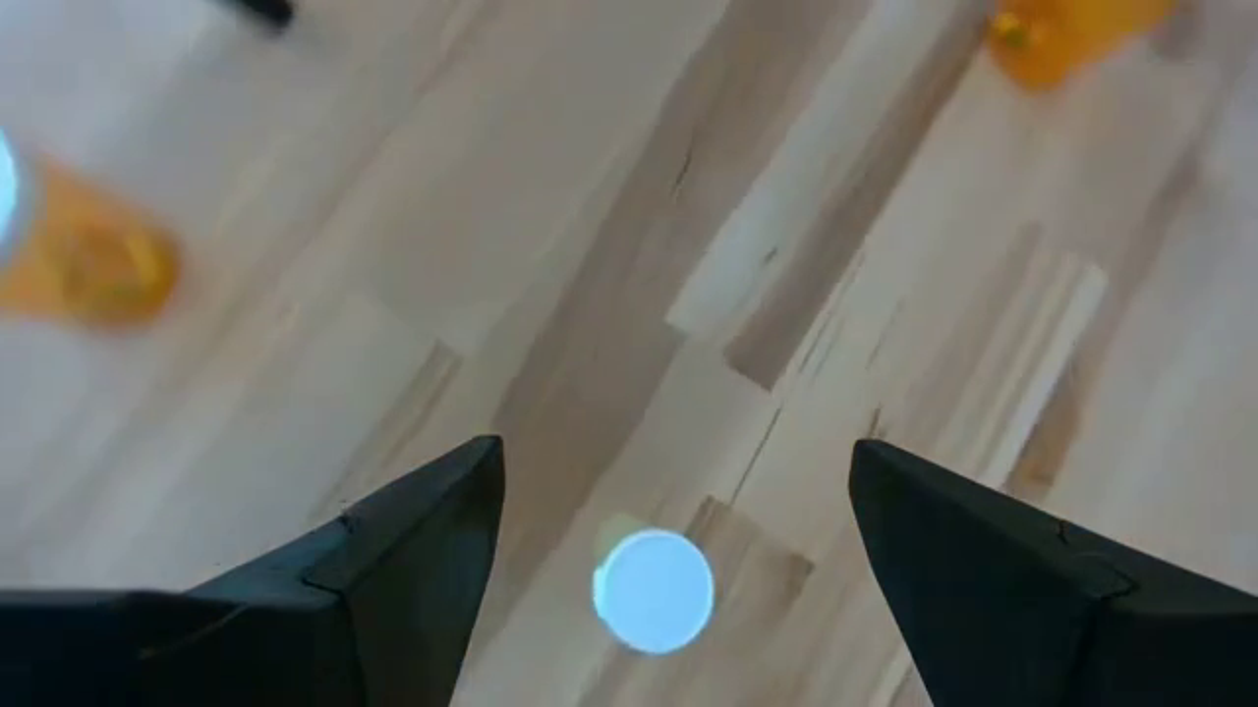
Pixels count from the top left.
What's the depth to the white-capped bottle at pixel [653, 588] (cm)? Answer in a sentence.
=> The camera sees the white-capped bottle at pixel [653, 588] at a depth of 20.1 cm.
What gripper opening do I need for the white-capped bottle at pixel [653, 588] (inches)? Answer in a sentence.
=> From the image, the width of the white-capped bottle at pixel [653, 588] is estimated at 1.6 in.
